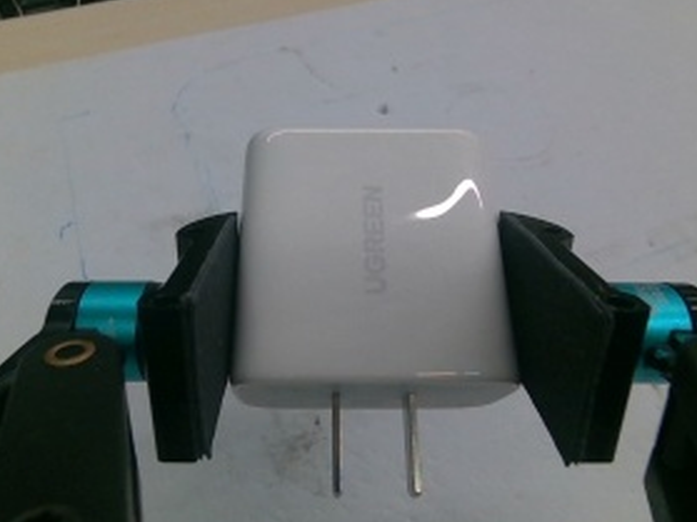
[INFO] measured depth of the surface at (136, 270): 19.7 cm.
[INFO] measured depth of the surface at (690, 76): 28.5 cm.
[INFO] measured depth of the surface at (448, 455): 16.6 cm.
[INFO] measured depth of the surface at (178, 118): 24.7 cm.
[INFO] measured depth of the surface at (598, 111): 26.5 cm.
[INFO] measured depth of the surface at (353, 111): 25.6 cm.
